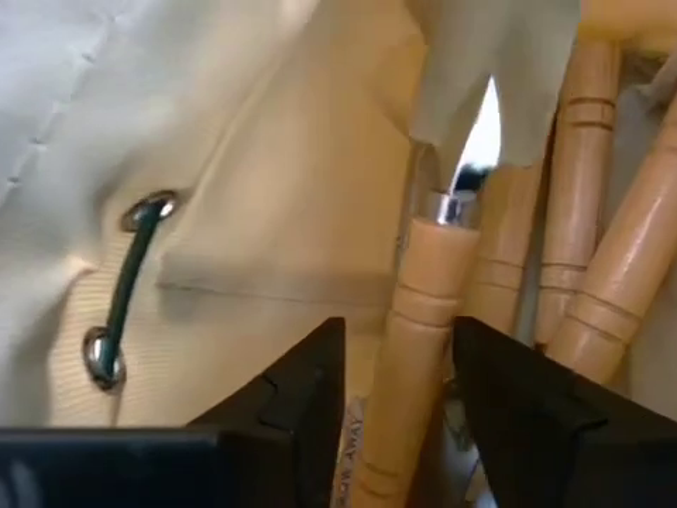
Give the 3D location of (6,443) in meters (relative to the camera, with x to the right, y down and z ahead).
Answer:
(-0.025, 0.015, 0.036)

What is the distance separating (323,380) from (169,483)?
0.039 metres

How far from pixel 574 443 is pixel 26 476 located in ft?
0.192

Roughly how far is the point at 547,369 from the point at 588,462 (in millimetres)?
22

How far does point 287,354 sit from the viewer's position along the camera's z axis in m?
0.083

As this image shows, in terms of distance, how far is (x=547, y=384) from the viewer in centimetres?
6.9

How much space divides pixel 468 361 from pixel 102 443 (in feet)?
0.238

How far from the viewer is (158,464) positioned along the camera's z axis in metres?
0.036

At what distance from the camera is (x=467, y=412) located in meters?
0.095

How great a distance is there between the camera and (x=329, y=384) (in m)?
0.079

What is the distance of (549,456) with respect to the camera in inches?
2.47

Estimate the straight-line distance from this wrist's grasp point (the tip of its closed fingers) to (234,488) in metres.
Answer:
0.074

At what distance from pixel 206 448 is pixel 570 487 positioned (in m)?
0.049

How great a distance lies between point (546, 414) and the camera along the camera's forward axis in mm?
63

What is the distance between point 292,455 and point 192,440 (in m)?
0.024

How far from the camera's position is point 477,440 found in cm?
9.0

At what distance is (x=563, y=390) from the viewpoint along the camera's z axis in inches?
2.64

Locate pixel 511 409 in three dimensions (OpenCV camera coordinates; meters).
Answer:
(0.029, 0.026, 0.074)

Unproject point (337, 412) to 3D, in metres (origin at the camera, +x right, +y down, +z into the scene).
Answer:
(0.000, 0.031, 0.088)
